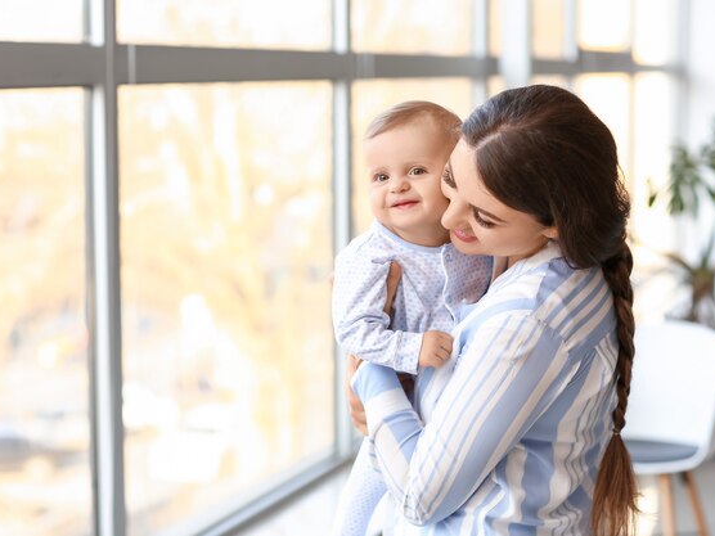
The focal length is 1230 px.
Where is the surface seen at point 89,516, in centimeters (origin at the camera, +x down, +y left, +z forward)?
(56, 61, 281)

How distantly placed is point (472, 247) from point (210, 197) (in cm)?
188

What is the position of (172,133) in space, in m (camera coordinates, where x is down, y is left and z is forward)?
(-0.34, 0.46, 3.09)

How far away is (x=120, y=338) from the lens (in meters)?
2.74

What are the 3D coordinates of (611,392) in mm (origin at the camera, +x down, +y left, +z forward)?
(160, -326, 1579)

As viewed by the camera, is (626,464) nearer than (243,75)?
Yes

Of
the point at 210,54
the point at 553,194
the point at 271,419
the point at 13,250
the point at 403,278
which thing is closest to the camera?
the point at 553,194

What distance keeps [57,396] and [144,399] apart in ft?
1.27

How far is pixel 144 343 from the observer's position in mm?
2972

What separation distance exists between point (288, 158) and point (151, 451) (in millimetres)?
1122

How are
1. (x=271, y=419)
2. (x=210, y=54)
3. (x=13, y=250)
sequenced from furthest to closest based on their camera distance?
(x=271, y=419)
(x=210, y=54)
(x=13, y=250)

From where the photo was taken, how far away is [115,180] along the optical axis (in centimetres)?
266

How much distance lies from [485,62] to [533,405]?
394 cm

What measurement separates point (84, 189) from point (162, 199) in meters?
0.40

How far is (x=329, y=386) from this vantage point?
164 inches

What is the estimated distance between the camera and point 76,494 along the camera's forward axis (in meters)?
2.75

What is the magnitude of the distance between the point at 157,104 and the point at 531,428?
171 cm

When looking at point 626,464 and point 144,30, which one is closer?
point 626,464

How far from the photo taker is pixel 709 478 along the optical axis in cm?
520

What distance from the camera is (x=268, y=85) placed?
3602mm

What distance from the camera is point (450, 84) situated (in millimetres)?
4890

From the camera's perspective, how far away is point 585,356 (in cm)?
151
